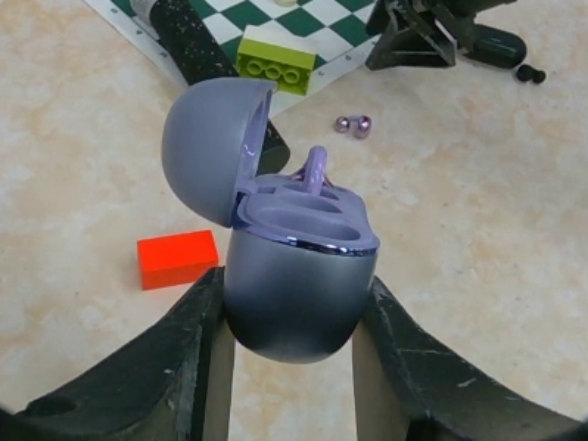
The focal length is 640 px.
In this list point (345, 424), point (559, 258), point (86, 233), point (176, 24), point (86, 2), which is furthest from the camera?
point (86, 2)

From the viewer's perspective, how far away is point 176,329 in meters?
0.105

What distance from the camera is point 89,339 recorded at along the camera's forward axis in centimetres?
39.6

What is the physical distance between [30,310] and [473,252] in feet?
1.031

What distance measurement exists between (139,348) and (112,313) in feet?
1.079

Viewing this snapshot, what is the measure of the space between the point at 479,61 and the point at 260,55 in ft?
0.744

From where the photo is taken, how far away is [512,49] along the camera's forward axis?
1.981ft

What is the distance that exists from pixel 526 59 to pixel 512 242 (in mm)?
234

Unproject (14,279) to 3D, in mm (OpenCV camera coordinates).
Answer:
(-182, 38, 411)

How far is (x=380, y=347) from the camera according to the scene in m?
0.099

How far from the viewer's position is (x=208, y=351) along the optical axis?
0.099 m

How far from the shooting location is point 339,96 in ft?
1.834

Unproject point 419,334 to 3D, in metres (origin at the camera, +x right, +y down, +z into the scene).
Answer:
(0.020, 0.018, 0.104)

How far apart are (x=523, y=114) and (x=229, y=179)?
1.743 ft

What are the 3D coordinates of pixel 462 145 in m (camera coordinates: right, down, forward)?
(0.144, -0.065, 0.547)

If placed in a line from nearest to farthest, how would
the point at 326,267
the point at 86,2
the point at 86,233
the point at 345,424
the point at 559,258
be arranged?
the point at 326,267
the point at 345,424
the point at 86,233
the point at 559,258
the point at 86,2

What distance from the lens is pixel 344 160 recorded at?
51.6cm

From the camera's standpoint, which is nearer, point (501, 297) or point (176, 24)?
point (501, 297)

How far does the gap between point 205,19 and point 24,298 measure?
0.315 m

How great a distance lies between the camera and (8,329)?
1.285 feet

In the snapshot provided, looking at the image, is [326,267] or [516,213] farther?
[516,213]

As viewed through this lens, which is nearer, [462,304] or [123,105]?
[462,304]

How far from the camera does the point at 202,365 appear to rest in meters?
0.094
